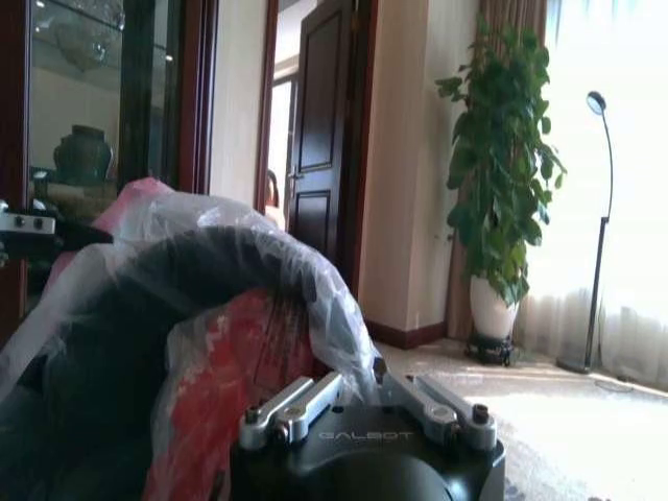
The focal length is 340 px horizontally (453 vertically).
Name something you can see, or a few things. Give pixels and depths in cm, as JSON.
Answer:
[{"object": "translucent grey-white plastic bag liner", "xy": [245, 235], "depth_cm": 20.6}]

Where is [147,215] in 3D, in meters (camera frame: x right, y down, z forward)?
(-0.118, -0.020, 0.211)

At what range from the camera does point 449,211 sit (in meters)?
2.684

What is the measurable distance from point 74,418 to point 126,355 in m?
0.032

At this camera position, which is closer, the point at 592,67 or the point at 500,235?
the point at 500,235

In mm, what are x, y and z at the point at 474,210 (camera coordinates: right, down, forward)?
(918, -240, 2258)

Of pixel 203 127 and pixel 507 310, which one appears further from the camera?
pixel 507 310

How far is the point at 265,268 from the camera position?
20.3 cm

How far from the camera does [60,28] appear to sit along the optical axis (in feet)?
3.128

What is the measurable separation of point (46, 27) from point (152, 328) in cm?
112.5

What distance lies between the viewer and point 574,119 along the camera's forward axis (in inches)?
99.16

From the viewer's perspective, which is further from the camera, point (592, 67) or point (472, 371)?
point (592, 67)

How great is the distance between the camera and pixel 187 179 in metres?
1.078

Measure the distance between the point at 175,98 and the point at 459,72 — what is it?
2259 mm

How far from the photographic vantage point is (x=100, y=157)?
1.014 metres

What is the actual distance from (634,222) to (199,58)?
271.9 centimetres

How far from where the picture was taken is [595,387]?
78.54 inches

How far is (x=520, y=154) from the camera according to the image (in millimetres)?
2149
